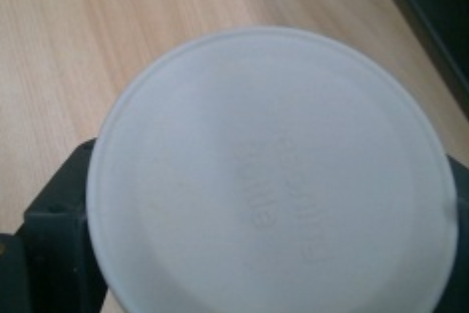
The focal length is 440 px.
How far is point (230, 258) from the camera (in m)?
0.071
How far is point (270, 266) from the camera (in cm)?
7.1
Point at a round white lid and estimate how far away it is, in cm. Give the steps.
Position in the image: (272, 196)
Edges: (88, 198), (454, 198)
Apparent size = 454 − 88 = 366 px
True size ≈ 6.3 cm
Distance = focal length × true size ÷ apparent size = 440 × 6.3 ÷ 366 = 7.6 cm
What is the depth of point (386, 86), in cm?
8.2
